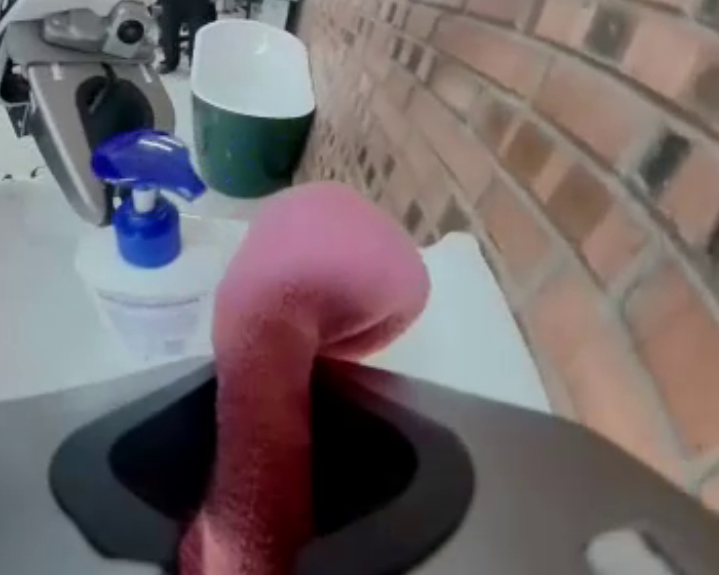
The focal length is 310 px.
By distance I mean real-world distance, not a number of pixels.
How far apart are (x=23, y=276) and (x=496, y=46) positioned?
1.754ft

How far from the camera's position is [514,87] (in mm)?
277

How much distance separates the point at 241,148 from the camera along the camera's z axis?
1145mm

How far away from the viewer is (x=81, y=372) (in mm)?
169

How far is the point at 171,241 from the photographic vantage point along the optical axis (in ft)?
0.378

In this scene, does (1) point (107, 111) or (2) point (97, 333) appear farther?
(2) point (97, 333)

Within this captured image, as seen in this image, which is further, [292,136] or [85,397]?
[292,136]

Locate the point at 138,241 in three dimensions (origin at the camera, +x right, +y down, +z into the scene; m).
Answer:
(-0.089, -0.015, 0.104)

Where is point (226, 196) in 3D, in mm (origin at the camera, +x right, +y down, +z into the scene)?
(-643, -439, 1383)

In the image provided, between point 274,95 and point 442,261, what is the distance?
130.2cm

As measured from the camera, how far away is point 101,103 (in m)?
0.123

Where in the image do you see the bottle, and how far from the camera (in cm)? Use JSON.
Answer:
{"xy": [146, 274], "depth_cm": 11.6}

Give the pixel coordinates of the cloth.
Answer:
(300, 307)

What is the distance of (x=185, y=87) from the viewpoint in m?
1.890

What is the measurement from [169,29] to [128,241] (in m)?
3.060

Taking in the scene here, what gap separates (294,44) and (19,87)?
1920 mm

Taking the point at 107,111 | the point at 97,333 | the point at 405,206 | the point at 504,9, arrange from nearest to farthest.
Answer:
the point at 107,111, the point at 97,333, the point at 504,9, the point at 405,206

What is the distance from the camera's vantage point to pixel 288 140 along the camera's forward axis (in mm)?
1185

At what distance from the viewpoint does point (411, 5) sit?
1.456 feet
